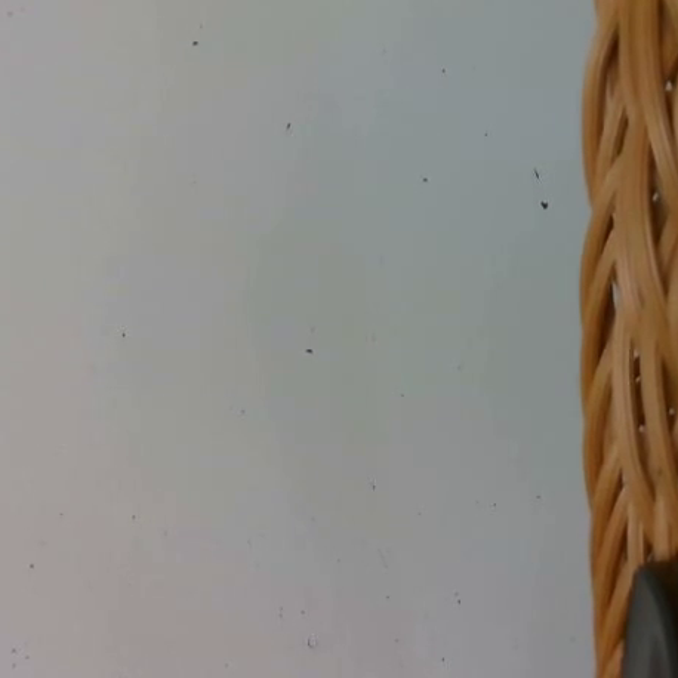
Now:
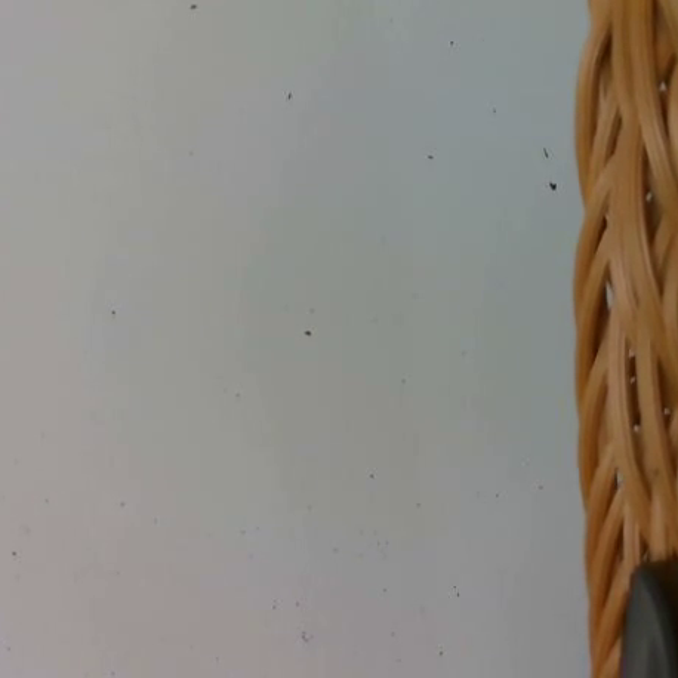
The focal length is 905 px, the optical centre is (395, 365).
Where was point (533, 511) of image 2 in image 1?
[532, 520]
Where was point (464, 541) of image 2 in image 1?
[464, 550]
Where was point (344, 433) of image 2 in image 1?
[346, 445]
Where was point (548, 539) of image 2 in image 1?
[547, 548]
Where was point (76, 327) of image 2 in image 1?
[88, 347]
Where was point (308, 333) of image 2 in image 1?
[309, 351]
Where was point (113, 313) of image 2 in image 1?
[123, 332]
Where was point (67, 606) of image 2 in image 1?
[80, 614]
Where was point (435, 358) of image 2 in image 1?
[434, 373]
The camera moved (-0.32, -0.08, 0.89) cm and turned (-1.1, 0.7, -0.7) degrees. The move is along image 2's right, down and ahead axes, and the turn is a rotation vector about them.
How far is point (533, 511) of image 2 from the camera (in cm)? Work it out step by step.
Same point in image 1: (532, 520)
Lens distortion: small
Corrected for the turn = (532, 520) rotated by (1.1, -0.7, 0.7) degrees = (519, 504)
Shift in x = 519 − 533 = -14 px
Pixels from centre = 519 − 395 = 124 px
Depth = (focal length × move right − pixels from centre × move ahead) / shift = (905 × (-0.32) − 124 × 0.89) / (-14) = (-289.6 − 110.36) / (-14) = -399.96 / (-14) = 28.6 cm
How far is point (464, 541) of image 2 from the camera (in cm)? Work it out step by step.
Same point in image 1: (464, 550)
Lens distortion: small
Corrected for the turn = (464, 550) rotated by (1.1, -0.7, 0.7) degrees = (451, 533)
Shift in x = 451 − 464 = -13 px
Pixels from centre = 451 − 395 = 56 px
Depth = (focal length × move right − pixels from centre × move ahead) / shift = (905 × (-0.32) − 56 × 0.89) / (-13) = (-289.6 − 49.84) / (-13) = -339.44 / (-13) = 26.1 cm
